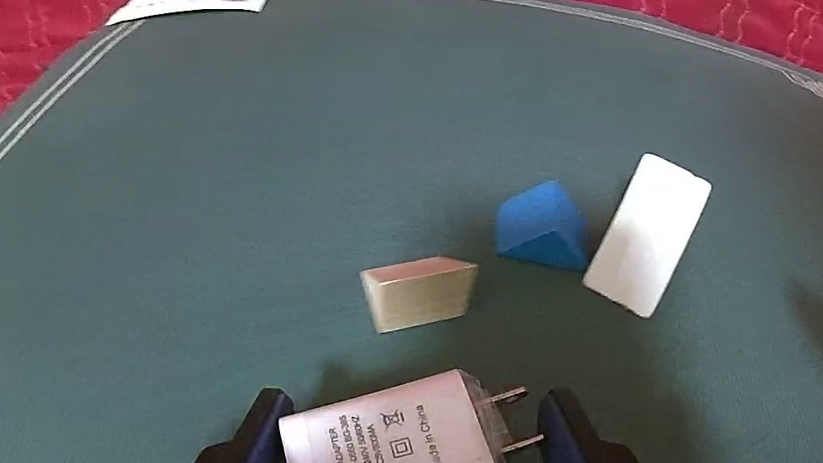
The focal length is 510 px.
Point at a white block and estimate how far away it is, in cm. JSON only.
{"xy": [652, 226], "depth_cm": 17.8}
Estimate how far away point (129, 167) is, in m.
0.22
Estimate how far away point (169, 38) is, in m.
0.33
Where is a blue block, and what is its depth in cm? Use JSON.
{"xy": [538, 226], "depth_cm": 18.9}
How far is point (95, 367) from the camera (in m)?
0.15
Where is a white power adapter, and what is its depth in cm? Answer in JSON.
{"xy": [409, 453], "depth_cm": 10.1}
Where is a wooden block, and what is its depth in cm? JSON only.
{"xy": [427, 289], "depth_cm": 16.3}
